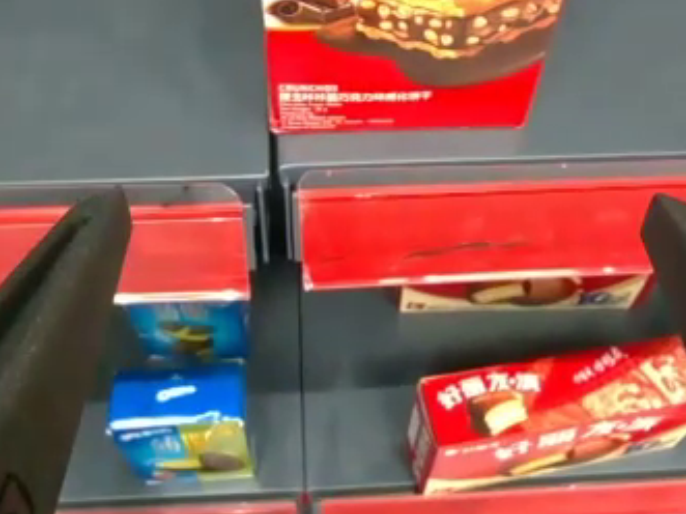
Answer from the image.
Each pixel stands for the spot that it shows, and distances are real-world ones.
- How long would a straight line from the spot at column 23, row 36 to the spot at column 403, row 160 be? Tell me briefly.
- Roughly 6.7 in in a straight line.
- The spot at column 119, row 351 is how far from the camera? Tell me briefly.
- About 22.5 in from the camera.
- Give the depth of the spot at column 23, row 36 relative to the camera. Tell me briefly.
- 10.9 in or so.
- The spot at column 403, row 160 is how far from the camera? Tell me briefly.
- It's roughly 9.3 in from the lens.
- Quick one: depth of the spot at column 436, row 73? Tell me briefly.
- The spot at column 436, row 73 sits about 8.8 in away.
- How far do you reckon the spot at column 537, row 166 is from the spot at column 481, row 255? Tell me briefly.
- 1.5 in or so.
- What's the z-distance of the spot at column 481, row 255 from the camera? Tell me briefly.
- Looks like 9.7 in.
